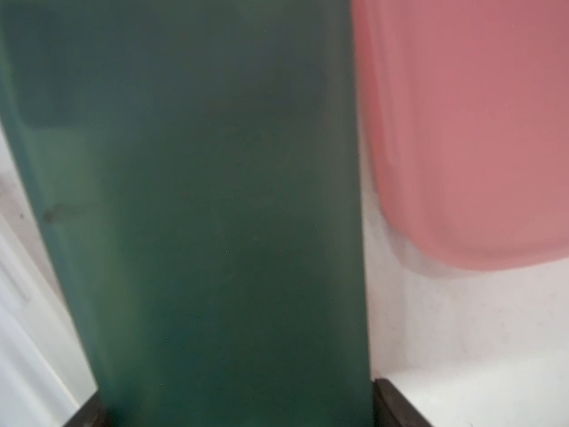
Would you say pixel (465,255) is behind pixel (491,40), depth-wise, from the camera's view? Yes.
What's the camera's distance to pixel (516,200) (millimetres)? 94
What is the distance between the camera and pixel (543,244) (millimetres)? 100
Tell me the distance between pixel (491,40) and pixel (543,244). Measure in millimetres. 60
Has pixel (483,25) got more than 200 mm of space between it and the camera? No.
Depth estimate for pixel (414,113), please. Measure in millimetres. 85
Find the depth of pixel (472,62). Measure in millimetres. 81
